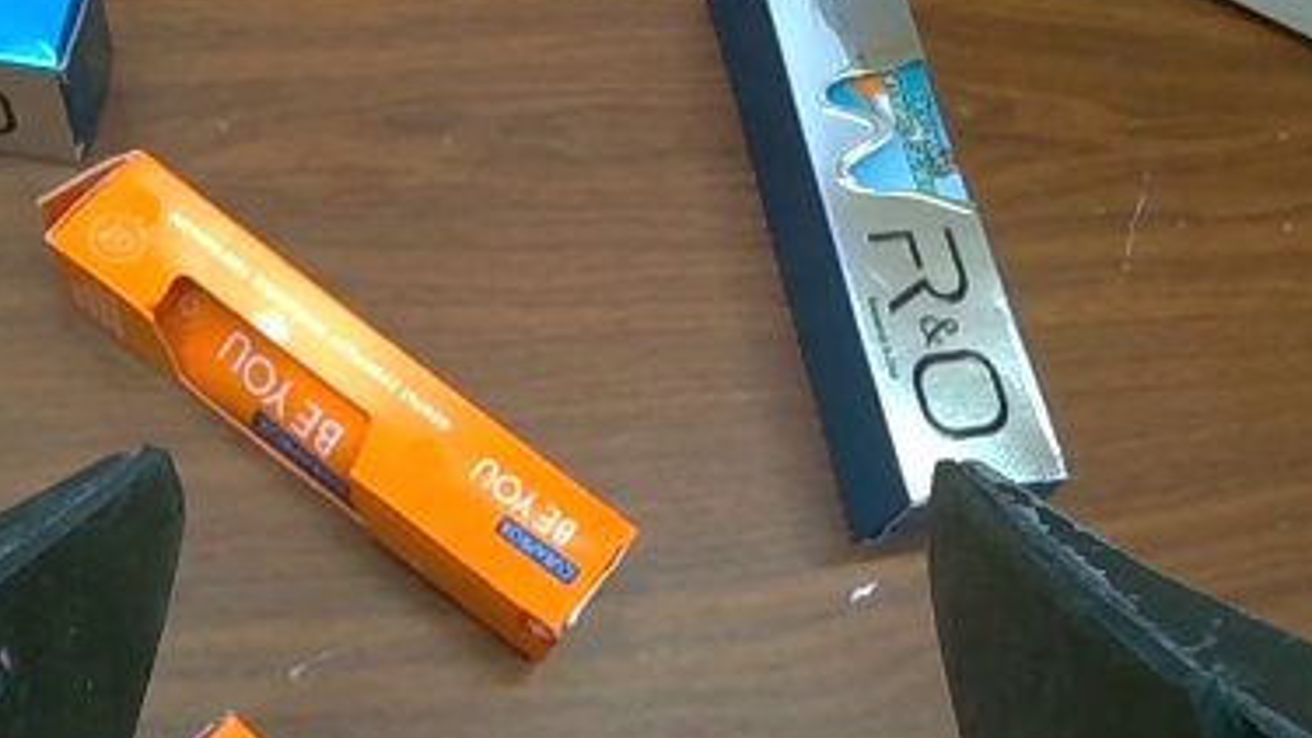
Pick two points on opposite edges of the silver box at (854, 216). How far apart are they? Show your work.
Actual span ≈ 5.6 cm
Opposite edges: (775, 240), (962, 184)
Span in the image = √((962 - 775)² + (240 - 184)²) = 195 px
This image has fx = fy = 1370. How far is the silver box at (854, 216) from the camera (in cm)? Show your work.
Depth = focal length · actual span / span in the image = 1370 · 5.6 / 195 = 39.3 cm
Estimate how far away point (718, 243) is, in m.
0.410
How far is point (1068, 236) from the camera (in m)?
0.438
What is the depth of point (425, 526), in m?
0.319
